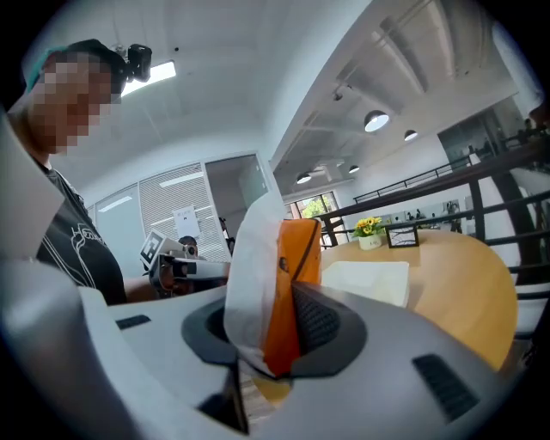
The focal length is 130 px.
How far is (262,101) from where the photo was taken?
168.7cm

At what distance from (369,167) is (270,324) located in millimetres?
6348

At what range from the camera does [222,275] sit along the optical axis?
199 mm

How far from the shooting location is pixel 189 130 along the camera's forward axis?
1.616 m

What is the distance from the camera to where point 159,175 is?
1422 mm

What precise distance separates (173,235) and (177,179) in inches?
30.83

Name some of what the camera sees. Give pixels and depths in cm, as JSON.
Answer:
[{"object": "packet", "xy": [279, 283], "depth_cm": 10.0}]

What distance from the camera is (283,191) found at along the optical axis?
13.936 ft

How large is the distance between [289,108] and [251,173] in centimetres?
124.4

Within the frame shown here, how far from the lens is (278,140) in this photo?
1.575 meters

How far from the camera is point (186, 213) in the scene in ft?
4.947

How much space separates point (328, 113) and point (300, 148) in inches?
56.81

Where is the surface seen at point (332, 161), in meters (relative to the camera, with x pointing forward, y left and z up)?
(4.103, -1.945, 2.004)

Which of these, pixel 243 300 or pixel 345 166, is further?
pixel 345 166

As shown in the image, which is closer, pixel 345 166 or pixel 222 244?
pixel 222 244

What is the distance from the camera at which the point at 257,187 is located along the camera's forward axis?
2.163 metres

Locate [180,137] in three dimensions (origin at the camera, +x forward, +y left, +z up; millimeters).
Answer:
(1560, 1494, 1278)

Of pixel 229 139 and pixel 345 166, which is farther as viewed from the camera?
pixel 345 166
